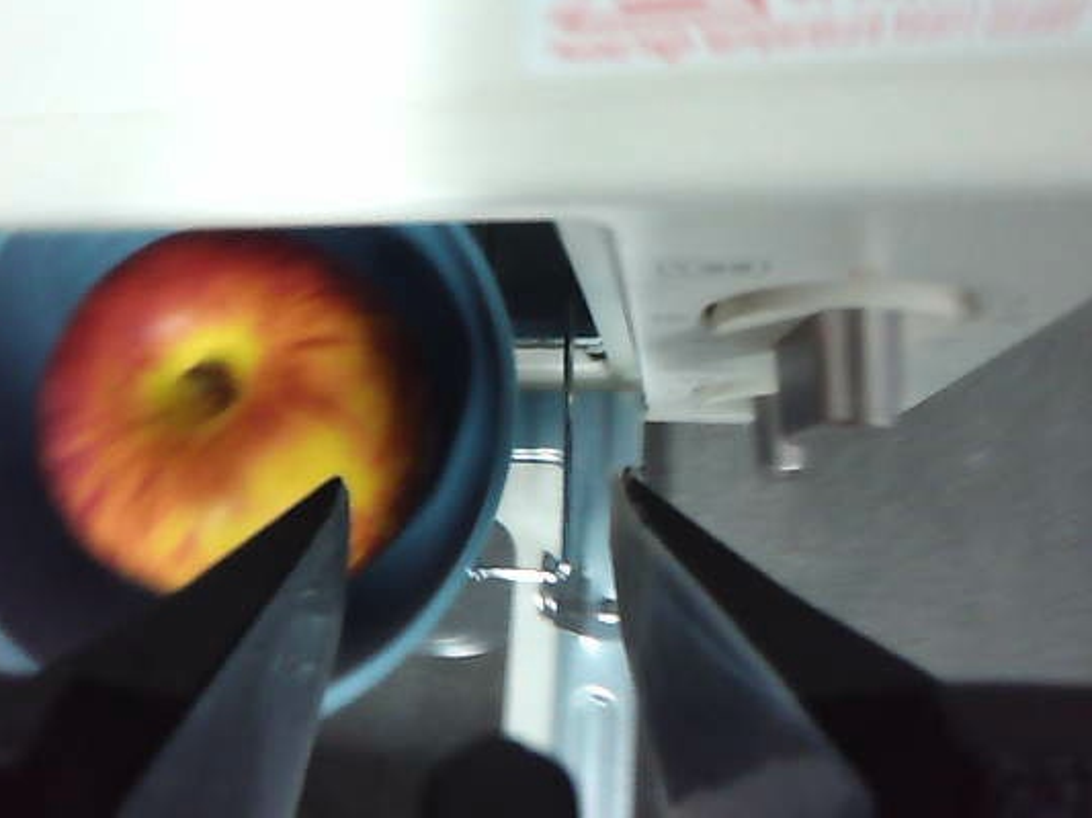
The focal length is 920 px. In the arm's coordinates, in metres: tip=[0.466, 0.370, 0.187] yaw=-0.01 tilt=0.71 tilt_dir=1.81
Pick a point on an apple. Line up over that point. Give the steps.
Apple: pixel (232, 372)
Spot straight below the gripper: (574, 556)
Offset right in the picture ≈ -0.046 m
Offset up in the picture ≈ 0.024 m
Picture right, in the arm's axes = (cos(yaw), sin(yaw)) = (cos(-0.01), sin(-0.01)) = (1.000, -0.010)
Picture up, in the arm's axes = (-sin(yaw), cos(yaw)) = (0.010, 1.000)
Move = offset right × picture right + offset up × picture up = -0.046 × (1.000, -0.010) + 0.024 × (0.010, 1.000) = (-0.046, 0.024) m
Goal = tip + move = (0.466, 0.370) + (-0.046, 0.024) = (0.420, 0.394) m
Distance to move = √((-0.046)² + 0.024²) = 0.052 m
Already lined up (within 0.02 m)? 0.052 ≥ 0.02, so no
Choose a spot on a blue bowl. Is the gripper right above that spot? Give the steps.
Blue bowl: pixel (31, 597)
Spot straight below the gripper: (574, 556)
Offset right in the picture ≈ -0.094 m
Offset up in the picture ≈ -0.013 m
Picture right, in the arm's axes = (cos(yaw), sin(yaw)) = (cos(-0.01), sin(-0.01)) = (1.000, -0.010)
Picture up, in the arm's axes = (-sin(yaw), cos(yaw)) = (0.010, 1.000)
Move = offset right × picture right + offset up × picture up = -0.094 × (1.000, -0.010) + (-0.013) × (0.010, 1.000) = (-0.094, -0.012) m
Goal = tip + move = (0.466, 0.370) + (-0.094, -0.012) = (0.372, 0.358) m
Distance to move = √((-0.094)² + (-0.012)²) = 0.095 m
Lined up (within 0.02 m)? 0.095 ≥ 0.02, so no
